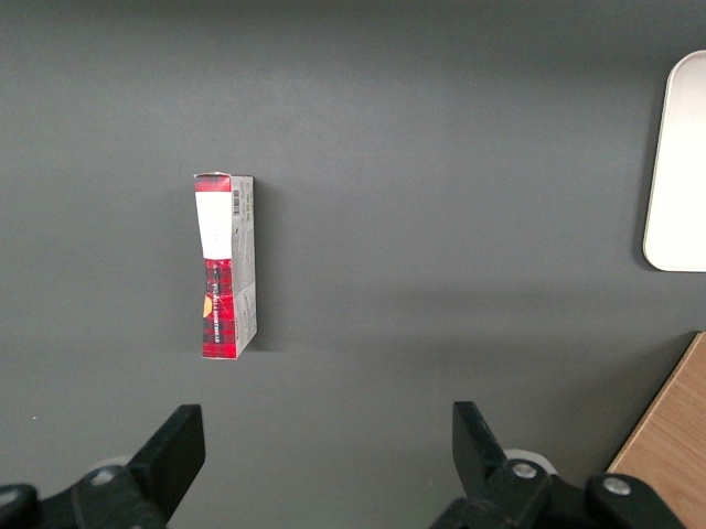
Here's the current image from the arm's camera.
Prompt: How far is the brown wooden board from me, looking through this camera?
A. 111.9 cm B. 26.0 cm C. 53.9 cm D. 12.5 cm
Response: C

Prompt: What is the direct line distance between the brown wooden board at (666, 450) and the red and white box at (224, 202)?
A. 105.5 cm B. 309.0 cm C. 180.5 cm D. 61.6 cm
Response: D

